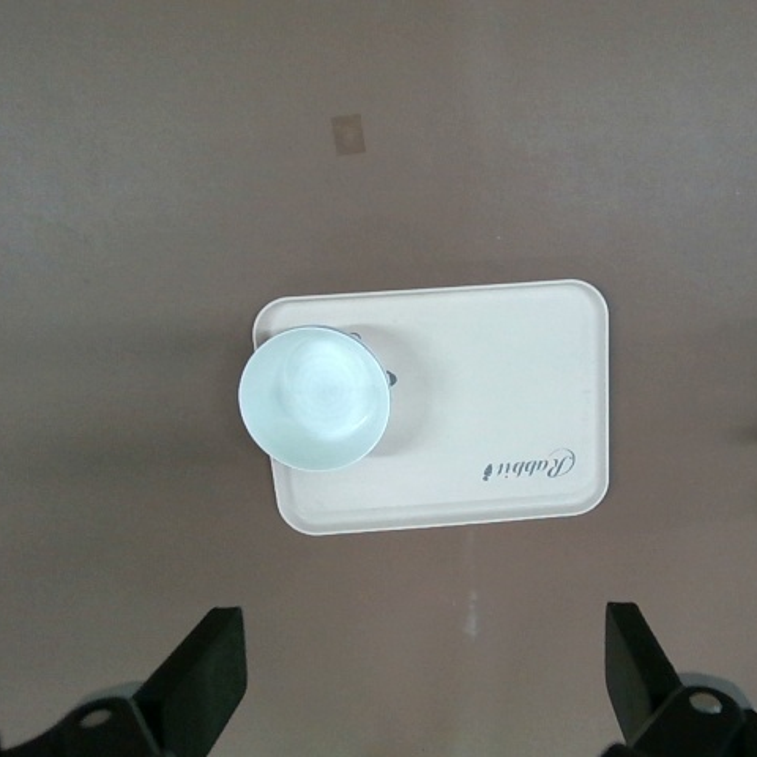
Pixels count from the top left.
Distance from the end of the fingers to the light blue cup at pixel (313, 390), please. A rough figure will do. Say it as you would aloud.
Fifteen inches.

